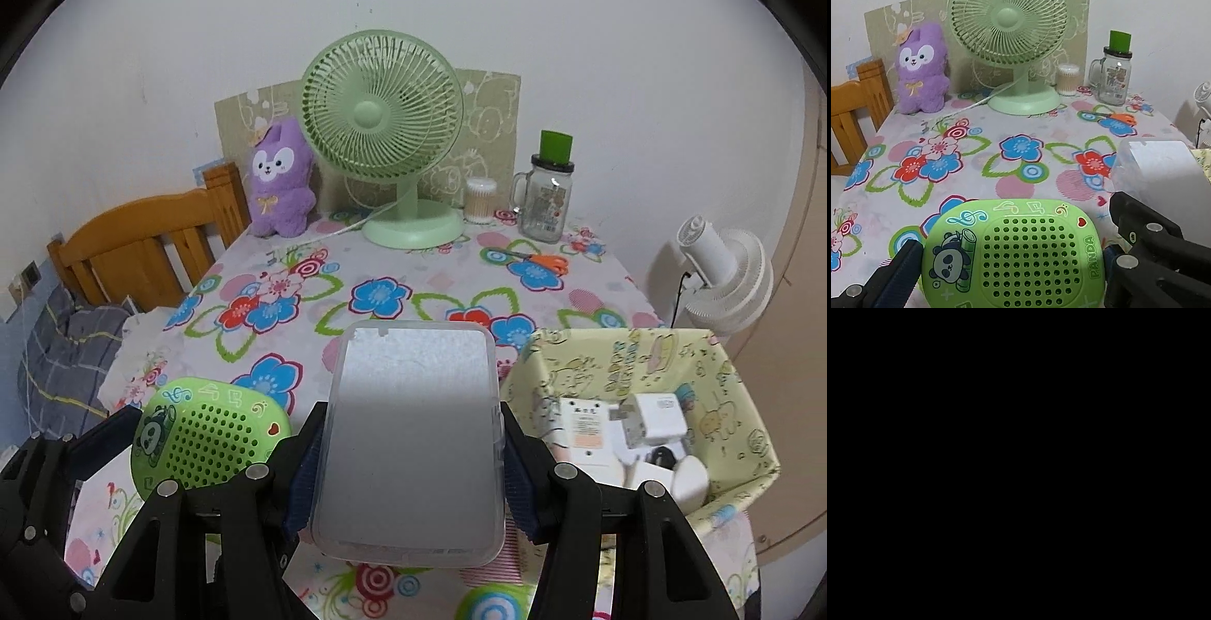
1. From the camera, how far is the green panda speaker located at (1013, 266) in inches? Leave out the unit.
4.0
2. From the camera, how far is pixel (1010, 111) in inches? Leave out the unit.
19.8
3. From the camera, how far is pixel (1059, 142) in inches? Leave out the unit.
16.3
4. From the camera, how far is pixel (1003, 131) in inches? Leave out the unit.
17.5
5. From the camera, how far is pixel (996, 73) in inches? Leave out the unit.
24.2
